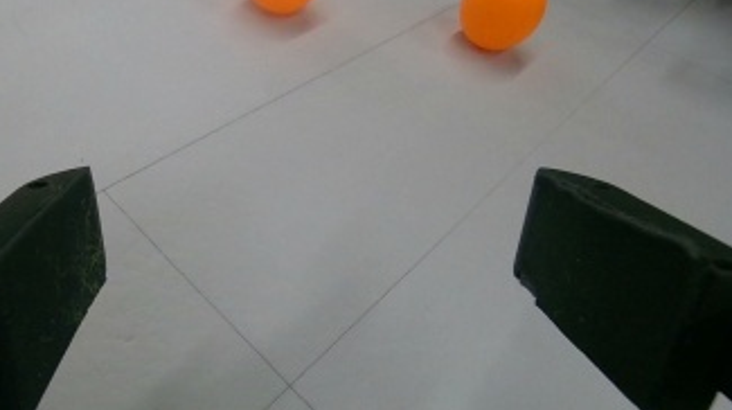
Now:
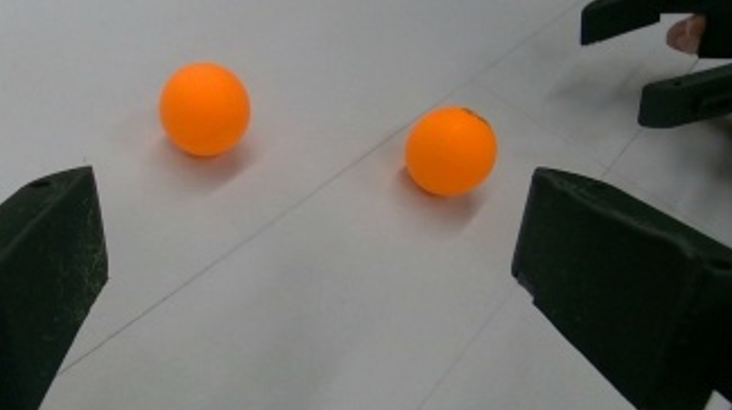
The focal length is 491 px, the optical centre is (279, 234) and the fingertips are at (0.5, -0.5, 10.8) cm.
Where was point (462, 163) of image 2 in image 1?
[513, 16]
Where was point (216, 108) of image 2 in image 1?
out of view
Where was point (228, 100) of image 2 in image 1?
out of view
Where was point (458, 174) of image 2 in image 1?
[508, 27]
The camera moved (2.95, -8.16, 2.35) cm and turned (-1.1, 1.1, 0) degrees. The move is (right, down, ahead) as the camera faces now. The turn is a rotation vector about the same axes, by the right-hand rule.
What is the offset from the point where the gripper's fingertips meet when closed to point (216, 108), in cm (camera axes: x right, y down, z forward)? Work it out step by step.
Same point in image 1: out of view, so can't triangulate
Estimated depth ≈ 20.2 cm
Right of the camera = (x − centre x) × depth ÷ focal length = (216 − 279) × 20.2 ÷ 491 = -2.6 cm
Down from the camera = (y − centre y) × depth ÷ focal length = (108 − 234) × 20.2 ÷ 491 = -5.2 cm
From the fingertips = (right, down, depth) − fingertips = (-2.6, -5.2, 20.2) − (0.5, -0.5, 10.8) = (-3.1, -4.7, 9.4) cm
Between the fingers? no
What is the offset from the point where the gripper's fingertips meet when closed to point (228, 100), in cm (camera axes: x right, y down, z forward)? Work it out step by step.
Same point in image 1: out of view, so can't triangulate
Estimated depth ≈ 20.5 cm
Right of the camera = (x − centre x) × depth ÷ focal length = (228 − 279) × 20.5 ÷ 491 = -2.1 cm
Down from the camera = (y − centre y) × depth ÷ focal length = (100 − 234) × 20.5 ÷ 491 = -5.6 cm
From the fingertips = (right, down, depth) − fingertips = (-2.1, -5.6, 20.5) − (0.5, -0.5, 10.8) = (-2.6, -5.1, 9.7) cm
Between the fingers? no
